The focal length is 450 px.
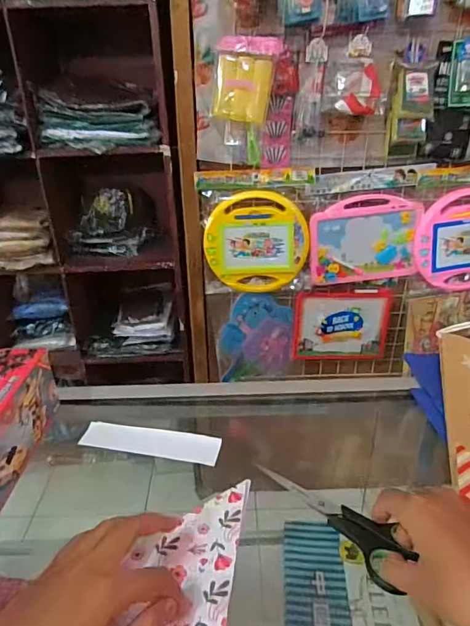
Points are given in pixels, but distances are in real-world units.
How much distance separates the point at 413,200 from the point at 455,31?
375mm

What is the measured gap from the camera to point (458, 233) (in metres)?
1.180

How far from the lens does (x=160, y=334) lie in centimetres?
144.4

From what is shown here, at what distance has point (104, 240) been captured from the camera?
1.333 meters

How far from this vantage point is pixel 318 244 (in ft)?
3.993

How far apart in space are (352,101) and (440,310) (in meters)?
0.654

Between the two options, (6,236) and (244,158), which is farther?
(6,236)

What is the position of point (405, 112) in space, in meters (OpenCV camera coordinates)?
(0.385, -0.453, 1.010)

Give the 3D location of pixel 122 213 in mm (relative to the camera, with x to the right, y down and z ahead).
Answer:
(-339, -300, 1339)

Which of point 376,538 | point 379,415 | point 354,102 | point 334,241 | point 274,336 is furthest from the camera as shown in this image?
point 379,415

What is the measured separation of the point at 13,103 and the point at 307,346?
1.042 meters

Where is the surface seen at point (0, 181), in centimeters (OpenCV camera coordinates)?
(-72.7, -41.0, 138.6)

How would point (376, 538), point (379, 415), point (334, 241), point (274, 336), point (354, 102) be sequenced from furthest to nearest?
point (379, 415), point (274, 336), point (334, 241), point (354, 102), point (376, 538)

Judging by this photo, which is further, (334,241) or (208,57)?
(334,241)

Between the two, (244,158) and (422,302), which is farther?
(422,302)

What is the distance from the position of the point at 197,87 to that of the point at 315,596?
40.68 inches

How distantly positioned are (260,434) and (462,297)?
0.750m

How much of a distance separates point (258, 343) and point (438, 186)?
663 mm

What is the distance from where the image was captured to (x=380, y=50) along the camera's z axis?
1.008 meters

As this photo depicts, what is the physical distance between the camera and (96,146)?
114.5 centimetres

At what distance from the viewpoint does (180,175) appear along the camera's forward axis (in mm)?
1165

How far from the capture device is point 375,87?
99.6 cm

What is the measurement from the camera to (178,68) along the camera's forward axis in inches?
41.06
